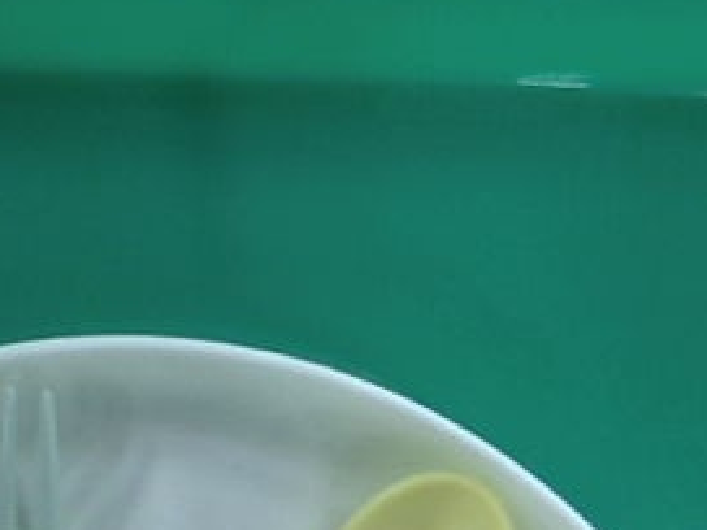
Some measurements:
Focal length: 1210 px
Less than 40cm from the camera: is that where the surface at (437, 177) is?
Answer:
yes
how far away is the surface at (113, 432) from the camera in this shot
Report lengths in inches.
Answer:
6.8in
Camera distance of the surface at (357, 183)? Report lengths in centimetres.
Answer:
18.8cm
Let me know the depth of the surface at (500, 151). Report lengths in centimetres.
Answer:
19.1cm
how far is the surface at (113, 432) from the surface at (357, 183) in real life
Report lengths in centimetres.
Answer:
5.3cm
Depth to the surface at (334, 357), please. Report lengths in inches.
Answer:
7.4in
